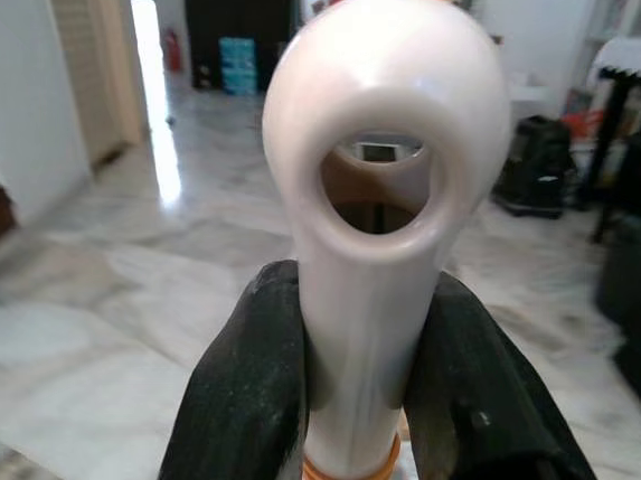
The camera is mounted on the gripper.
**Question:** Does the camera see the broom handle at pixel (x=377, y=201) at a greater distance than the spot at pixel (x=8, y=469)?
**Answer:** no

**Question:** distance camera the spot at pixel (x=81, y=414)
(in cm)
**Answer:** around 94.6 centimetres

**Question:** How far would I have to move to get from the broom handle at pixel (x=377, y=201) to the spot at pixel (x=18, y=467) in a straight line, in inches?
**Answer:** around 42.1 inches

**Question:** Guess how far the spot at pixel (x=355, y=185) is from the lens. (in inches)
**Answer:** around 2.6 inches

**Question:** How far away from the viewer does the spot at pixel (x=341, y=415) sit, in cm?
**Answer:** around 8.1 centimetres

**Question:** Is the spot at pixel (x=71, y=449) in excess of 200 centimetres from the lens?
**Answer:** no

